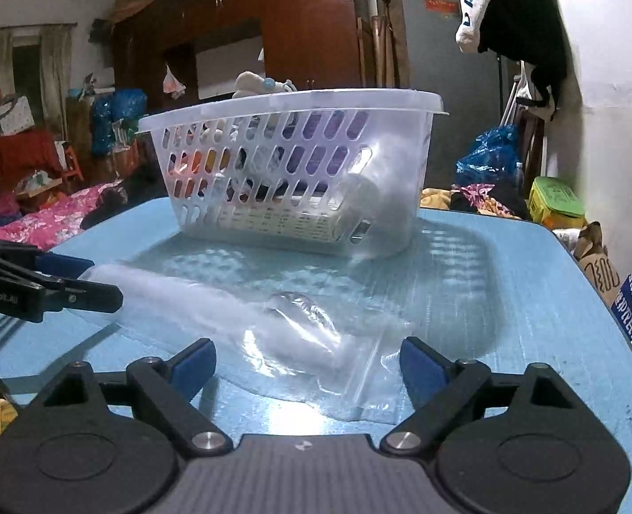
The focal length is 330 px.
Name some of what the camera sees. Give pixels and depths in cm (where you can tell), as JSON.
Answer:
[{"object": "blue table", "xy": [513, 288], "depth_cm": 21.5}, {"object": "clear plastic zip bag", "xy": [277, 323]}, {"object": "white slotted basket", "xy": [295, 168], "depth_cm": 24.7}, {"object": "dark wardrobe", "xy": [295, 34], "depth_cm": 216.3}]

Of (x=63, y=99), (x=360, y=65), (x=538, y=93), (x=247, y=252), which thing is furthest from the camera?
(x=63, y=99)

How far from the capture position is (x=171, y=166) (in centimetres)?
29.5

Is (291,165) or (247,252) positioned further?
(247,252)

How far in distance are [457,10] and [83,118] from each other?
3691mm

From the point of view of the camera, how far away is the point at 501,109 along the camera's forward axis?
7.163 ft

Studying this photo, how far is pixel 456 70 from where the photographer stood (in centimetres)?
215.9

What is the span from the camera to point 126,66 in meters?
2.706

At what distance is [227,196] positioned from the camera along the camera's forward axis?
0.942 feet

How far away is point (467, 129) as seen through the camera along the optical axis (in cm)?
233.0

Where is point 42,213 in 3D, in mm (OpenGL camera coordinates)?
(-1577, 269, -1428)

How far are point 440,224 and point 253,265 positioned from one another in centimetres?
19.9

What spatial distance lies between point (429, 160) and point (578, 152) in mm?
1686

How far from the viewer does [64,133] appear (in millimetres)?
2656

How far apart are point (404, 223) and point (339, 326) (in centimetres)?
11.2

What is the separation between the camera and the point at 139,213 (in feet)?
1.453

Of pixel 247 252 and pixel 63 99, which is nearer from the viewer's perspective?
pixel 247 252

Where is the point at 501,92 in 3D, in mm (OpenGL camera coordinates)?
(1489, 1325, -2122)
